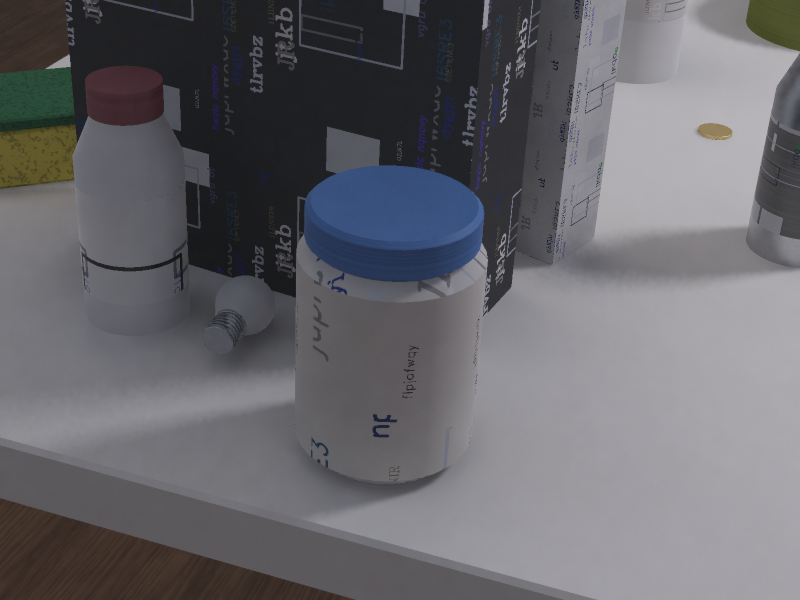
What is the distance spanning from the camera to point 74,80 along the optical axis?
599 mm

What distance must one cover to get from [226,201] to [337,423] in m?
0.155

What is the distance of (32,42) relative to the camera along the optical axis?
10.063ft

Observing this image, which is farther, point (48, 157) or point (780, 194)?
point (48, 157)

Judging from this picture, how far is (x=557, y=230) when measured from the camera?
623 millimetres

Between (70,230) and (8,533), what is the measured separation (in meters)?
1.102

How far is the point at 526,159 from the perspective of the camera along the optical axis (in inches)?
24.31

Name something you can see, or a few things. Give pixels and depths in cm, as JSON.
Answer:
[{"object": "bulb", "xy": [239, 313], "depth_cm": 54.8}, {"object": "jar", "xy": [388, 322], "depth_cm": 44.5}]

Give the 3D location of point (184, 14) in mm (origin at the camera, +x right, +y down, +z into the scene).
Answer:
(-89, -117, 555)

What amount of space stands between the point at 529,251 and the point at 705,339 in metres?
0.098

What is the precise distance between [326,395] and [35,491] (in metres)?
0.123

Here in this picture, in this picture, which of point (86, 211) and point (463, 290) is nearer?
point (463, 290)

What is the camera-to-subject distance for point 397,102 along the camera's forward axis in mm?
526

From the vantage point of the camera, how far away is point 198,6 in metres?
0.550

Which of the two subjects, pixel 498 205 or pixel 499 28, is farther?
pixel 498 205

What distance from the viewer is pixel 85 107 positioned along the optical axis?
603 mm

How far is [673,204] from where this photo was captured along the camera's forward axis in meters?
0.694

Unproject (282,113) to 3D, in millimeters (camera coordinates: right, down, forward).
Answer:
(-48, -77, 554)
